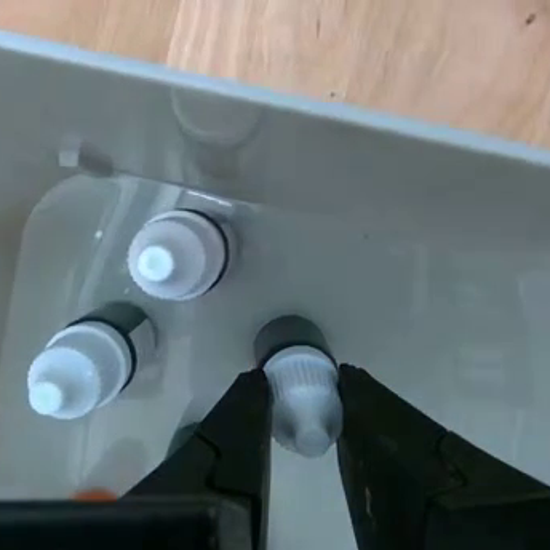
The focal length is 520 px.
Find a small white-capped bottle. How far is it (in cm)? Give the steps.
Location: (87, 365)
Edge pixels: (66, 326), (114, 398)
Apparent size = √((114 - 66)² + (398 - 326)²) = 87 px
Physical size ≈ 1.6 cm
Depth = focal length × physical size / apparent size = 520 × 1.6 / 87 = 9.6 cm
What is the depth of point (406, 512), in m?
0.07
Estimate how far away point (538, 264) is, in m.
0.12
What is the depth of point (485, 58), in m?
0.12
